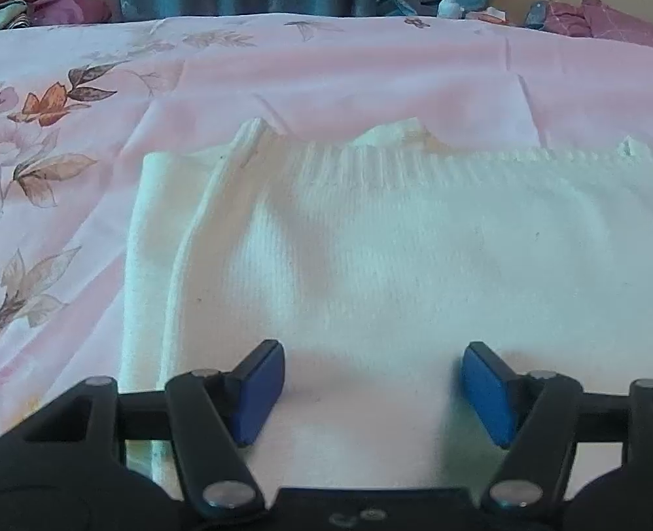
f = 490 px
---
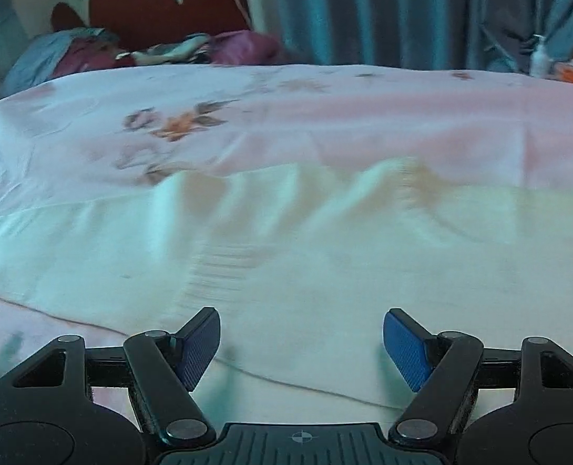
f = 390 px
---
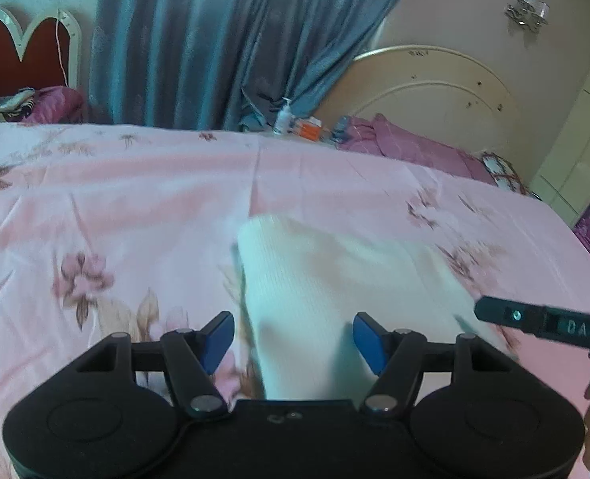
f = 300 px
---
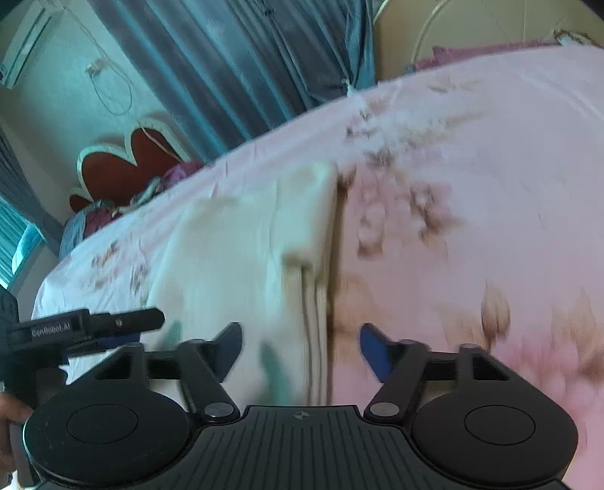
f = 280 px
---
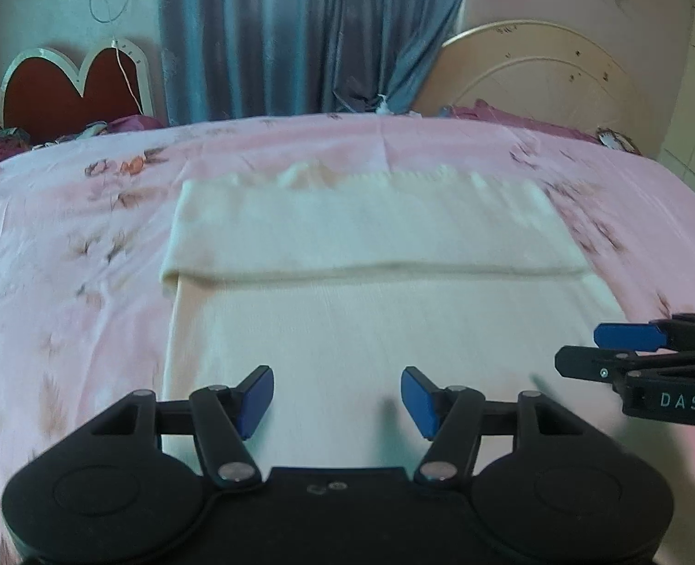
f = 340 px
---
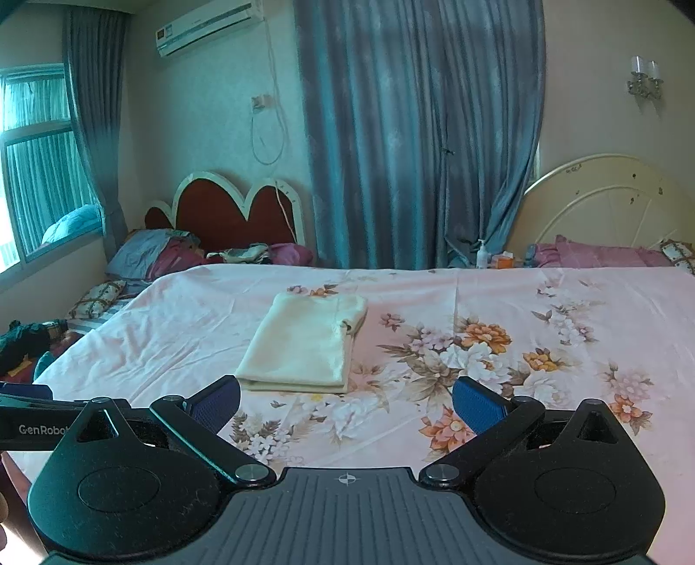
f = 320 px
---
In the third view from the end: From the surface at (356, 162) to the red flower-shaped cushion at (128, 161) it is 1.949 metres.
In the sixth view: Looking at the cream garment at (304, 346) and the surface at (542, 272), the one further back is the surface at (542, 272).
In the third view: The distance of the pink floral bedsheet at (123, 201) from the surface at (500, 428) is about 0.292 metres.
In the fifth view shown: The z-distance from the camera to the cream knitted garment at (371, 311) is 0.226 metres.
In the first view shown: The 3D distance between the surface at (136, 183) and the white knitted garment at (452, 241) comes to 0.155 metres.
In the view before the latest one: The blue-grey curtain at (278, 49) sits 1.209 metres from the camera.
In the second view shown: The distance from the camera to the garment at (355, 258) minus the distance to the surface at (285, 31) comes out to -1.221 metres.
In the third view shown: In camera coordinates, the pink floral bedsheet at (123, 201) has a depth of 0.239 metres.
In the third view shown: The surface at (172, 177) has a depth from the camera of 0.281 metres.
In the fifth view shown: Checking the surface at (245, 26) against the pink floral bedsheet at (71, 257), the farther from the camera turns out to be the surface at (245, 26).
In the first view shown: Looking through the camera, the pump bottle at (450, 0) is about 1.177 metres away.
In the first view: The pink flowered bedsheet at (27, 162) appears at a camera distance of 0.236 metres.
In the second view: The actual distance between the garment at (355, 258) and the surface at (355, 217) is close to 0.035 metres.
